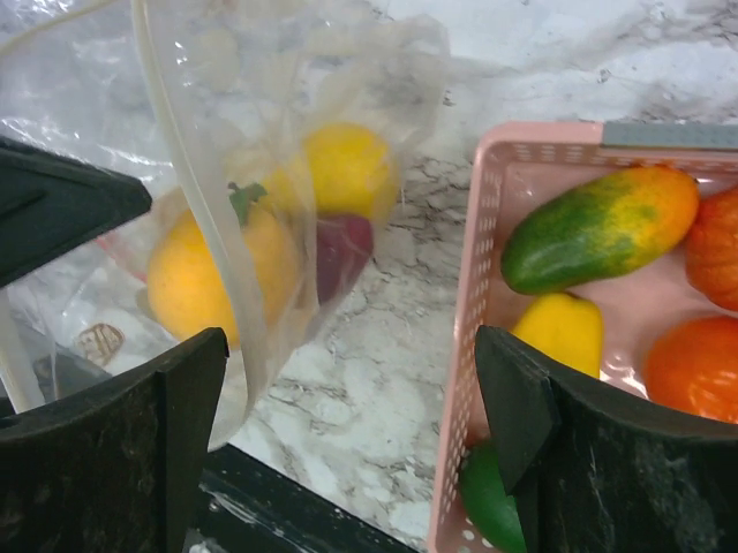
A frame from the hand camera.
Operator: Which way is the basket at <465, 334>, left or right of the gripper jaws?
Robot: right
